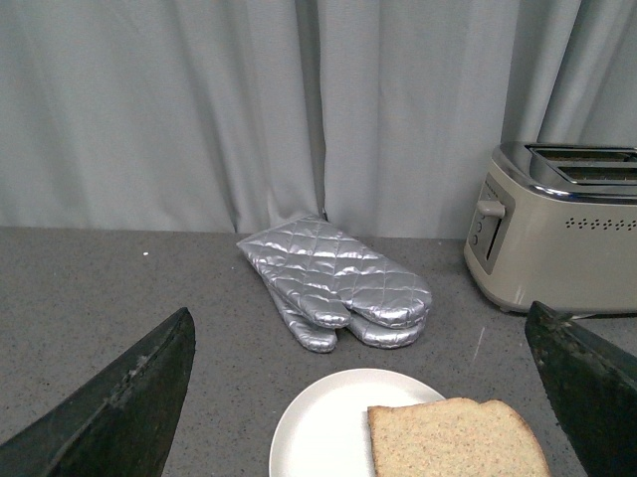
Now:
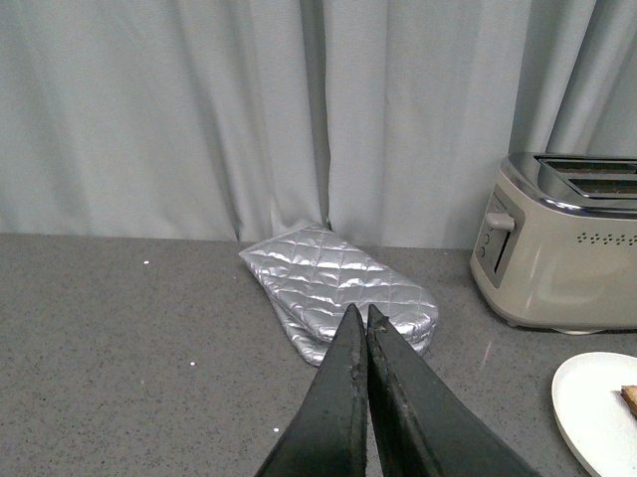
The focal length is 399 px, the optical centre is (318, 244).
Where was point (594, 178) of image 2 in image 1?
[583, 166]
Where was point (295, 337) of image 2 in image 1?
[292, 323]
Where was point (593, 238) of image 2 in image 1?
[581, 223]
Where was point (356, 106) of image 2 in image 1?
[351, 98]
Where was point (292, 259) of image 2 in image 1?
[289, 249]
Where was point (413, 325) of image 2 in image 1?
[407, 310]
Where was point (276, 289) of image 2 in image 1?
[273, 277]
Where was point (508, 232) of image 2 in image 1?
[499, 218]
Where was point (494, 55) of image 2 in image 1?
[484, 46]
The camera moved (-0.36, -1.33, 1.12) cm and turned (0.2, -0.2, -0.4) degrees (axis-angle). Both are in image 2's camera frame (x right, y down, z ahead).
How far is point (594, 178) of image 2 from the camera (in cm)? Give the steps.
Match in image 1: (583, 166)
Lens distortion: small
With the camera's turn undone = (583, 166) rotated by (-0.2, 0.2, 0.4) degrees = (585, 169)
Disparity in x = 585 - 594 = -9 px, too small to triangulate
Depth ≈ 47.5 cm
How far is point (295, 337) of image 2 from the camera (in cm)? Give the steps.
Match in image 1: (292, 323)
Lens distortion: small
With the camera's turn undone = (292, 323) rotated by (-0.2, 0.2, 0.4) degrees = (293, 324)
Disparity in y = 324 - 337 = -13 px
Pixels from centre = 324 - 244 = 80 px
Depth = (focal length · move down - pixels from centre · move ahead) / disparity = (399 · (-1.33) - 80 · 1.12) / (-13) = (-530.67 - 89.6) / (-13) = -620.27 / (-13) = 47.7 cm
